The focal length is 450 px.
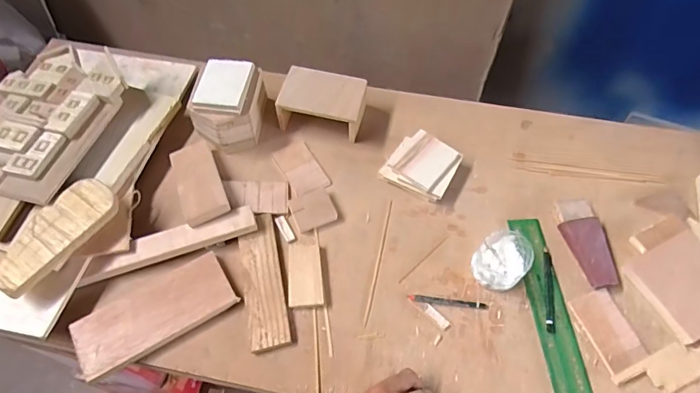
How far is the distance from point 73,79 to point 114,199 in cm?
23.5

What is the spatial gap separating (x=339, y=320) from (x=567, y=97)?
83.3 cm

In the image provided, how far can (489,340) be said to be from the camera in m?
0.576

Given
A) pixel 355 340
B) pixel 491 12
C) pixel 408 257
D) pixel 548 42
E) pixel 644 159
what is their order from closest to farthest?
pixel 355 340 < pixel 408 257 < pixel 644 159 < pixel 491 12 < pixel 548 42

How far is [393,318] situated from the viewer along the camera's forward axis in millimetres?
591

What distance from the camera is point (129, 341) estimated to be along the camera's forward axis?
0.564 m

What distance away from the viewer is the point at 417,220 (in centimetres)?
66.6

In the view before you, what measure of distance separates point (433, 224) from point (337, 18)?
0.547 meters

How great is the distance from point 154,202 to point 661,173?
2.558 ft

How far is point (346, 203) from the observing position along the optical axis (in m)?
0.678

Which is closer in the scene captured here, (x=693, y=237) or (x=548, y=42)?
(x=693, y=237)

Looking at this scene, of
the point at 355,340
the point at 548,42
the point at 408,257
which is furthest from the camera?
the point at 548,42

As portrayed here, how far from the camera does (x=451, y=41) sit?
966 millimetres

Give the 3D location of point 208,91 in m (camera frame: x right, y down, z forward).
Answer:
(-0.211, -0.157, 0.669)

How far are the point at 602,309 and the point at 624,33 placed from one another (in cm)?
64.0

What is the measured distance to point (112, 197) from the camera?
2.021ft

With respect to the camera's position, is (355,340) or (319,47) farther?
(319,47)

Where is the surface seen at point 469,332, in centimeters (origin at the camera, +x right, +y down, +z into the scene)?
(15.6, 17.7, 58.1)

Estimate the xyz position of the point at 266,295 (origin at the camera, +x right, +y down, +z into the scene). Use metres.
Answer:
(-0.111, 0.132, 0.597)

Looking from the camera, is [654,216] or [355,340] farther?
[654,216]

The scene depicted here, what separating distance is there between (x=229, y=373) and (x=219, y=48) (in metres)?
0.894

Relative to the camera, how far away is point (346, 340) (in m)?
0.577

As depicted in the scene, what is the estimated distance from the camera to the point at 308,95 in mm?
697
